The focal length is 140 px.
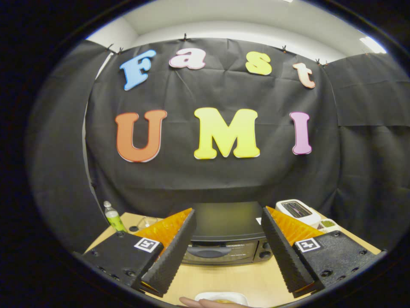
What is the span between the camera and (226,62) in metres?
0.72

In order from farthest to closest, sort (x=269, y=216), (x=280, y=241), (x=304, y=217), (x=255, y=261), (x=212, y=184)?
1. (x=212, y=184)
2. (x=304, y=217)
3. (x=255, y=261)
4. (x=269, y=216)
5. (x=280, y=241)

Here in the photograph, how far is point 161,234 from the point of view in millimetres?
89

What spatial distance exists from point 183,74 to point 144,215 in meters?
0.96

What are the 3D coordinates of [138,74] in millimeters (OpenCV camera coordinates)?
(-462, -583, 689)

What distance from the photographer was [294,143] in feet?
2.27

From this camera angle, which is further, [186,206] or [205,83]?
[205,83]

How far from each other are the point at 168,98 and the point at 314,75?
3.790 feet

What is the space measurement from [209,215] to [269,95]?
2.677ft

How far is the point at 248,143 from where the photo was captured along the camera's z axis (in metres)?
0.71

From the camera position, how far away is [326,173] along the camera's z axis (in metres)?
0.69

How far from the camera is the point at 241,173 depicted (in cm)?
68.3

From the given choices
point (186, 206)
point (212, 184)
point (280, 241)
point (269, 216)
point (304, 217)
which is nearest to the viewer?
point (280, 241)

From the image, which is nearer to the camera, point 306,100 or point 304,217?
point 304,217

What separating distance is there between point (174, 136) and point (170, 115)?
0.455ft

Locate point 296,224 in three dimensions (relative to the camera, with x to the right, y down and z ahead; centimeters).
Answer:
(7.4, 6.8, 8.3)

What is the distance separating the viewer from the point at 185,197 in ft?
2.21

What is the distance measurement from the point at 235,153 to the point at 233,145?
51mm

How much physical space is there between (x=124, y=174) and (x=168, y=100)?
52.2 cm

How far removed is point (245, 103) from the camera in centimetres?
73.2

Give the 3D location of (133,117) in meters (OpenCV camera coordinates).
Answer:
(-0.412, -0.234, 0.693)

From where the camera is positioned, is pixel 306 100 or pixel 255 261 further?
pixel 306 100

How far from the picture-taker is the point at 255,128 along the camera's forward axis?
2.353ft
